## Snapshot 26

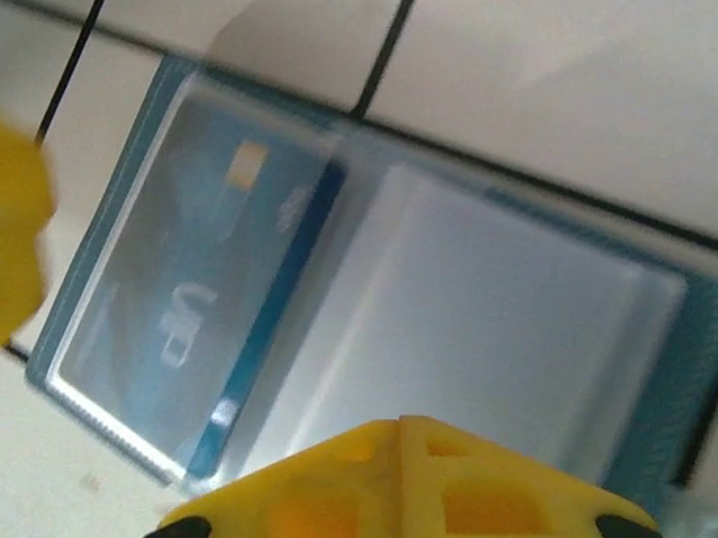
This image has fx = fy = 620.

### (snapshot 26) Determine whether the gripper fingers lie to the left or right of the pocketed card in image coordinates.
right

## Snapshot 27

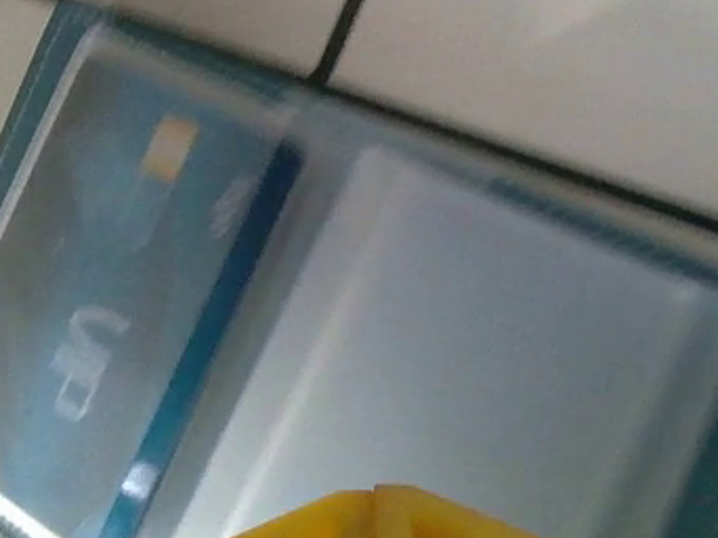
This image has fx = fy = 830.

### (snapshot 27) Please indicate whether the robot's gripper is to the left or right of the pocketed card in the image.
right

